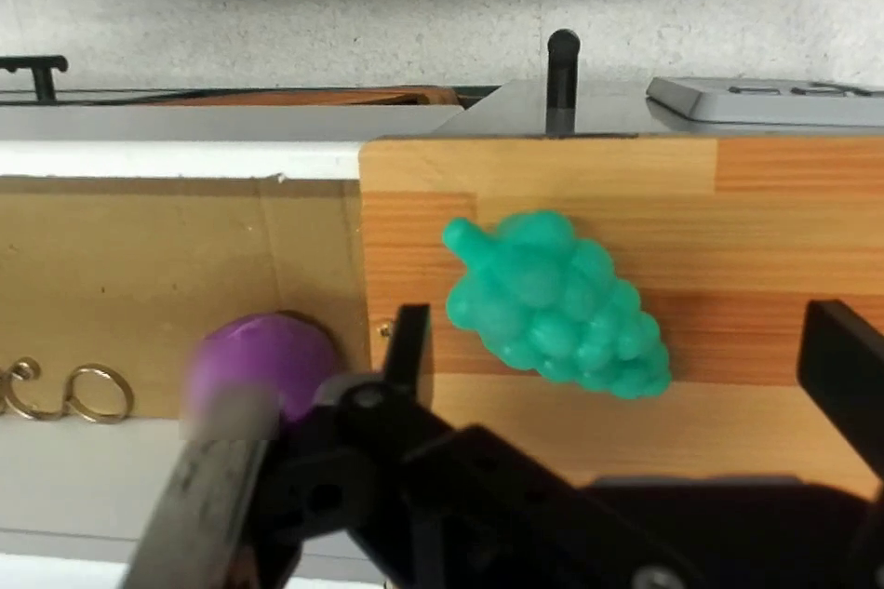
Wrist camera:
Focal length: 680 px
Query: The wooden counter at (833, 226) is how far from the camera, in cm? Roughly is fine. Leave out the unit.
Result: 20
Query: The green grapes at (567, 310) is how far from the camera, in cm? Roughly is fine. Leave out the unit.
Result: 18
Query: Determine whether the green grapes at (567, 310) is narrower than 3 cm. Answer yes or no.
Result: no
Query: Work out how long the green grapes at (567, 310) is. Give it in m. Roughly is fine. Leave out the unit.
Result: 0.08
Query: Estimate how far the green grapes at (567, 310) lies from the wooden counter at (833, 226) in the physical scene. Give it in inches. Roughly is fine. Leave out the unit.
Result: 3
